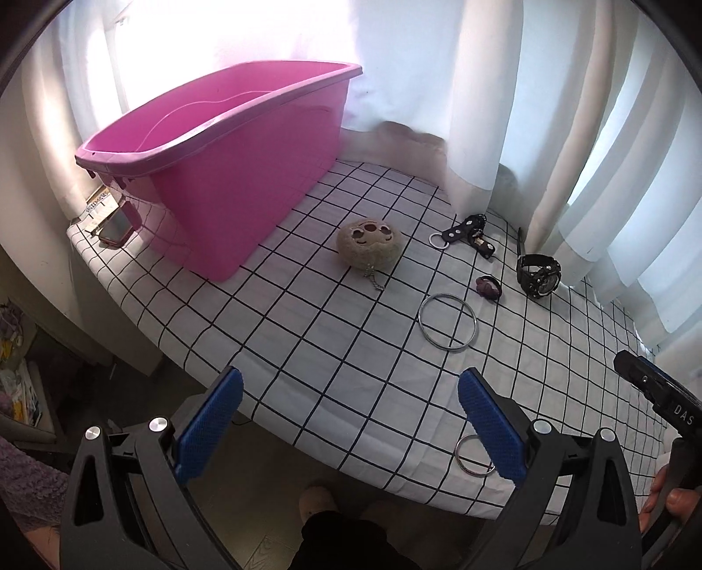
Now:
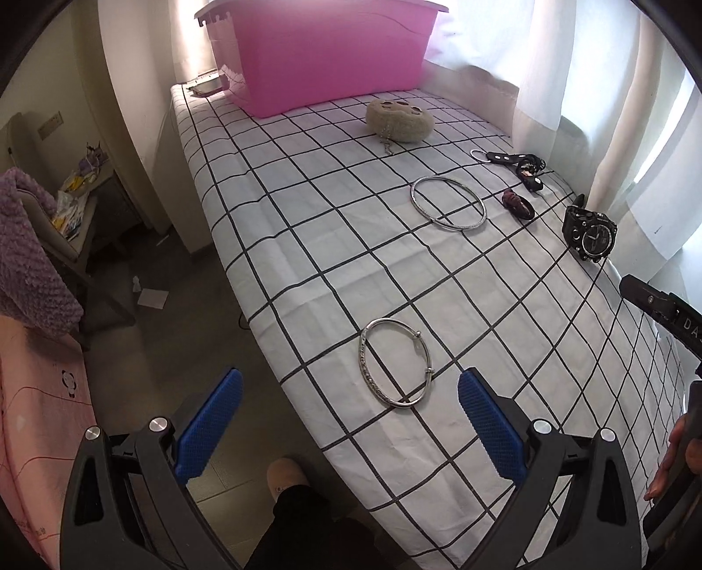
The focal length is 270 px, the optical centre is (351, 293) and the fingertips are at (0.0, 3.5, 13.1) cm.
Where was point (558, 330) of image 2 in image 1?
[542, 370]
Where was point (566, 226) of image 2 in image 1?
[522, 280]
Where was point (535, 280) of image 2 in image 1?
[519, 346]
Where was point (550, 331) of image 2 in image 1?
[538, 375]
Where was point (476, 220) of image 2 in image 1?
[471, 326]
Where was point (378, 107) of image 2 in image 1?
[354, 245]
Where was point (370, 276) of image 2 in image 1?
[441, 421]
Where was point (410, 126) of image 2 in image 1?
[390, 256]
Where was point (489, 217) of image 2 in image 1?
[477, 316]
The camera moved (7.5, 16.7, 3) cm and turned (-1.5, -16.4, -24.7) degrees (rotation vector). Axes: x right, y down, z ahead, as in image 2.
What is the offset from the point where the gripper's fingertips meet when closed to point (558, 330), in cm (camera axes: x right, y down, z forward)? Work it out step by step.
Match in image 1: (542, 370)
Lens distortion: too large to triangulate
Depth by eye: about 16.8 cm
Right of the camera: about 16.6 cm
Down from the camera: about 3.0 cm
Offset = (right, down, depth) - fingertips = (16.6, 3.0, 16.8) - (0.0, 3.5, 13.1) = (16.6, -0.5, 3.7) cm
Is that point where the fingertips would close? no
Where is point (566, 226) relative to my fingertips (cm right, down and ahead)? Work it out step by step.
Match in image 1: (522, 280)
Lens distortion: too large to triangulate
Depth by eye: about 21.3 cm
Right of the camera: about 22.8 cm
Down from the camera: about -7.1 cm
Offset = (right, down, depth) - fingertips = (22.8, -7.1, 21.3) - (0.0, 3.5, 13.1) = (22.8, -10.6, 8.2) cm
Is that point where the fingertips would close? no
